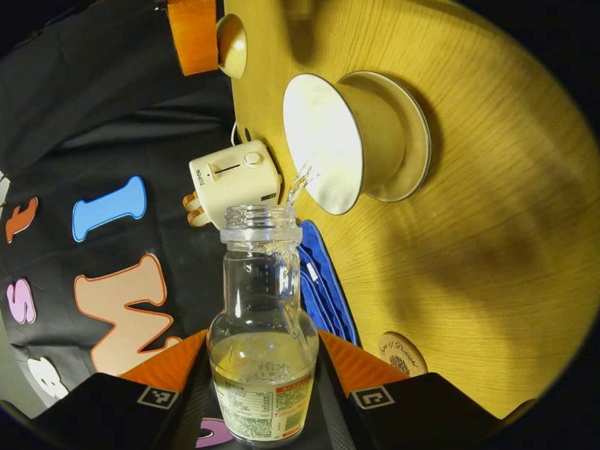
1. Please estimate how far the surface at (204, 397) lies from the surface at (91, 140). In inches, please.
Looks like 37.6in.
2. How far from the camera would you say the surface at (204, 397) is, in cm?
Close to 7.7cm.
